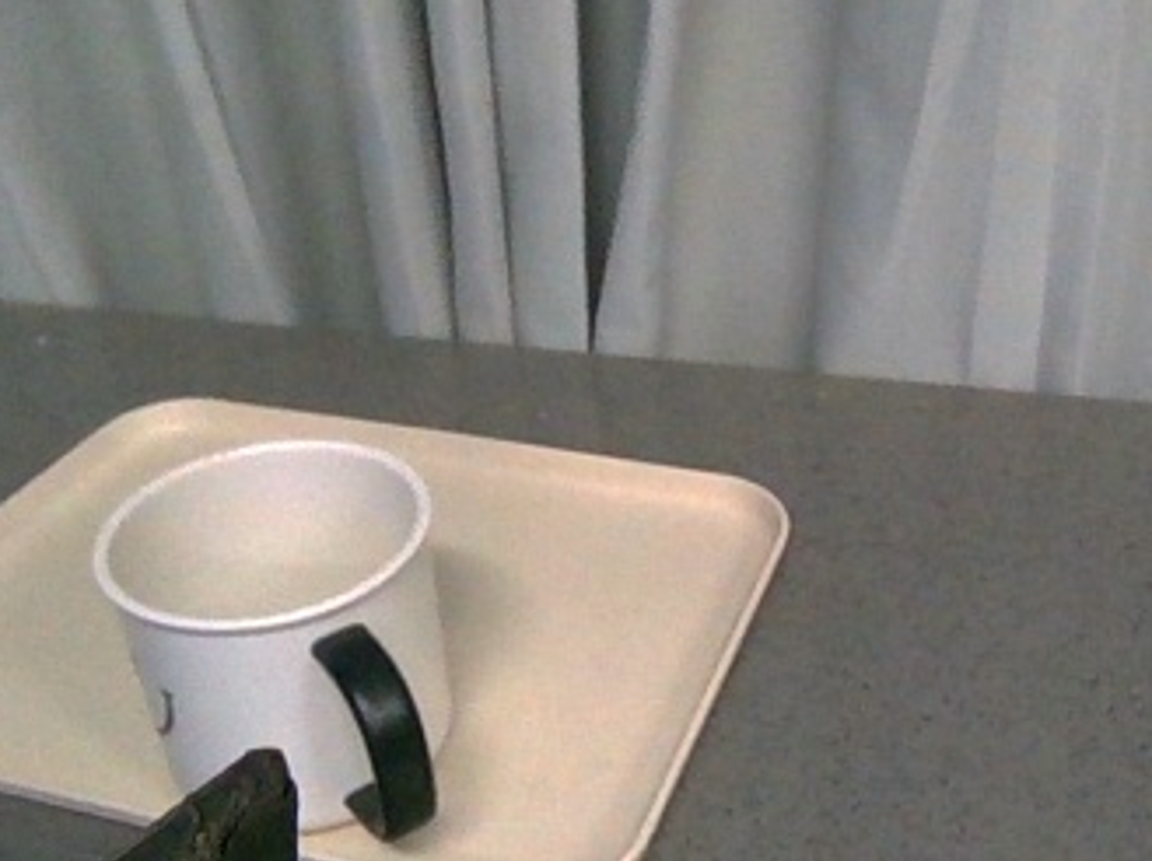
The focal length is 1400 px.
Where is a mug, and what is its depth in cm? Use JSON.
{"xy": [264, 572], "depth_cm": 44.8}
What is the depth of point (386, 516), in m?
0.438
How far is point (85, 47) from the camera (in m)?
0.674
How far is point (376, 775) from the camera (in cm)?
37.3
